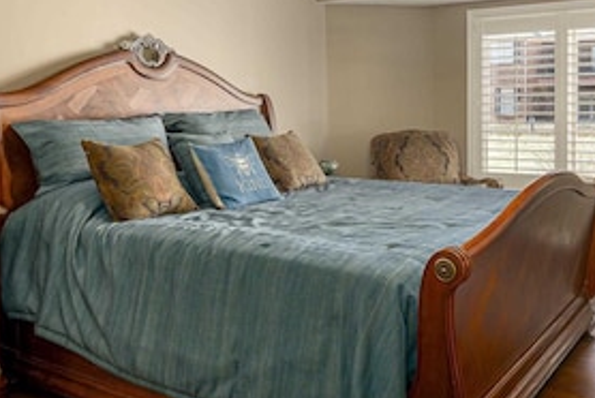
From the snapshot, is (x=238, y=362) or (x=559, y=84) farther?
(x=559, y=84)

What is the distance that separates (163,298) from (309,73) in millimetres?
3362

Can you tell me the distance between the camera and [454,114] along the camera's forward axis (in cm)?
585

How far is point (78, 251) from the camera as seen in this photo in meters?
2.92

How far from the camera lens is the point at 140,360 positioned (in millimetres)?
2636

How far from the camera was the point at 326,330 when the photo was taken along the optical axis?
211cm

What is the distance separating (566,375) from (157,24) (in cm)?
319

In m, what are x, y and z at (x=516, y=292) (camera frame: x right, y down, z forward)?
(0.87, 0.37, 2.51)

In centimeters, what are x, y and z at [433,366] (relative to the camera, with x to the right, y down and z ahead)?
(41, 50, 192)

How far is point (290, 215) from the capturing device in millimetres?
3112

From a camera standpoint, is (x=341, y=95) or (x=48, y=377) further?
(x=341, y=95)

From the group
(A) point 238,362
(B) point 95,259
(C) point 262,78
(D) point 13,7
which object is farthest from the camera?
(C) point 262,78

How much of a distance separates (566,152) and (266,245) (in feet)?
12.3

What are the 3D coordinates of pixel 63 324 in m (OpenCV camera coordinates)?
(-1.01, 0.54, 2.95)

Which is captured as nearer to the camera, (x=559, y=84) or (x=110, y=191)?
(x=110, y=191)

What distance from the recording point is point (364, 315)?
2.00m

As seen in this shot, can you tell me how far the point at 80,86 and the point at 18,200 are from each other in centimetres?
72

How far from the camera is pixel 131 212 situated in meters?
2.98

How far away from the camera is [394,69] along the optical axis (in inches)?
230

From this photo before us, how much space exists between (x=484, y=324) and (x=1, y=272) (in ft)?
7.50

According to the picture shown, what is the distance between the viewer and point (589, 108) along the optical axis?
202 inches

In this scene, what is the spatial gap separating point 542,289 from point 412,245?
0.85 m

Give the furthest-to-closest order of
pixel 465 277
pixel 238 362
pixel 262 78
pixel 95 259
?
pixel 262 78 → pixel 95 259 → pixel 238 362 → pixel 465 277
